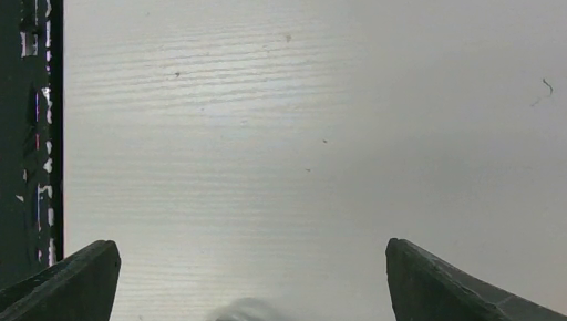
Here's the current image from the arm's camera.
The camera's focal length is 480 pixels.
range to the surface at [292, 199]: 29.9 centimeters.
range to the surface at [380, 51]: 30.7 centimeters.
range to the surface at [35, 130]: 31.1 centimeters.
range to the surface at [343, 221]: 29.6 centimeters.
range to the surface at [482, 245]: 29.1 centimeters.
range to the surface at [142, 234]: 30.1 centimeters.
